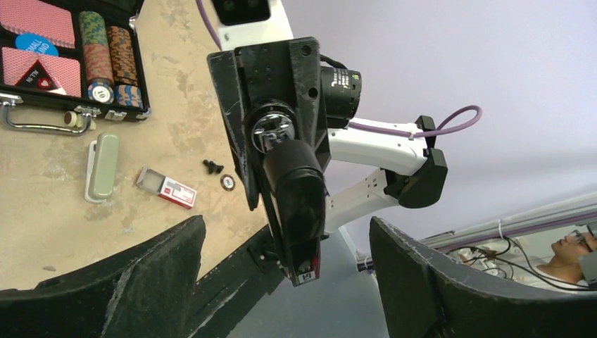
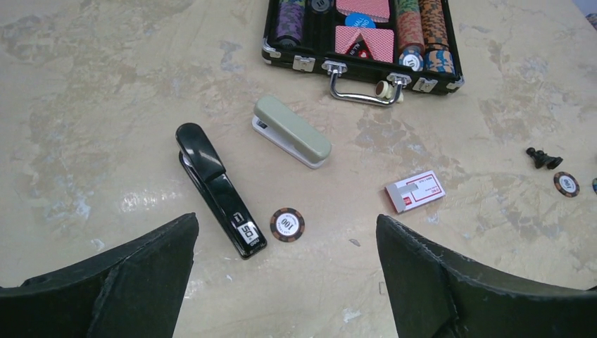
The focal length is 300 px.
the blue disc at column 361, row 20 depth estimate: 18.5in.
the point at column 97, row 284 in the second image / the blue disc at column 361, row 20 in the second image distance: 19.6in.
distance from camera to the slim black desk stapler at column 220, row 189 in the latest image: 11.8in.
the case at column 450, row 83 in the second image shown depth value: 17.2in.
